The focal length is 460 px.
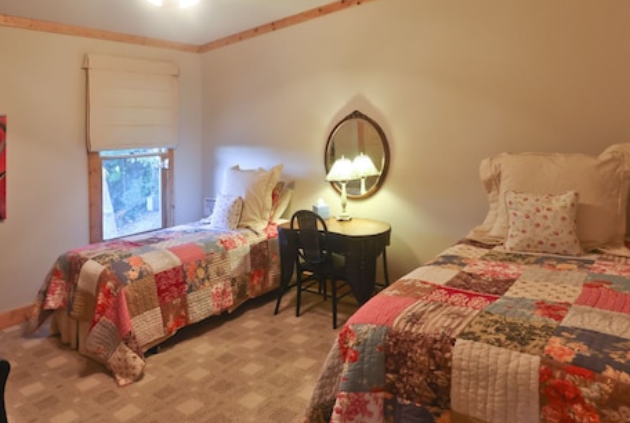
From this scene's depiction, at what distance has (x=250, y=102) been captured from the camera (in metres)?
4.55

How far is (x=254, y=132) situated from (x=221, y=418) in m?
2.88

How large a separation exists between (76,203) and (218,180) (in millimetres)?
1522

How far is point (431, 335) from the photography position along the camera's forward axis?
164 centimetres

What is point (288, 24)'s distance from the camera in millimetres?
4143

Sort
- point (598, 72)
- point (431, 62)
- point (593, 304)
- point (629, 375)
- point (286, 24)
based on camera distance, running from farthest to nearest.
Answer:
point (286, 24) > point (431, 62) > point (598, 72) > point (593, 304) > point (629, 375)

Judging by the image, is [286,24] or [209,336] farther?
[286,24]

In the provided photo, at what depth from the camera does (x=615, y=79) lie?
2.77 m

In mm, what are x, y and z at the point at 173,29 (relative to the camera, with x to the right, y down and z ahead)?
(-1359, -1742, 4170)

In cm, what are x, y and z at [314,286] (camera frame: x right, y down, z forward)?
(-2, 69, 427)

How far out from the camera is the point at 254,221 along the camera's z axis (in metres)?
3.98

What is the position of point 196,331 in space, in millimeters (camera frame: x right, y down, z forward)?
(-888, 886, 3395)

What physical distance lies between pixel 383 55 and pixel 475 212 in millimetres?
1396

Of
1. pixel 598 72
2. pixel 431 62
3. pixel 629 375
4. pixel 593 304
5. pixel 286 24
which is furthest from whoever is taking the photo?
pixel 286 24

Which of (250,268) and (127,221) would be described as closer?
(250,268)

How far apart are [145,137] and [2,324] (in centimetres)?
203

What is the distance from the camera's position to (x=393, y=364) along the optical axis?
1.68 m

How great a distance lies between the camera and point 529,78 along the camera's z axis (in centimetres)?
303

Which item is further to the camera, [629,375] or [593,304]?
[593,304]

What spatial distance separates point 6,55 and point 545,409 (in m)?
4.07

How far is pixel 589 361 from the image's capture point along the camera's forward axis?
1.43 m

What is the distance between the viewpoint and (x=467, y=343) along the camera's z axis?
157cm

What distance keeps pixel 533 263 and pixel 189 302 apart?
2.18 m
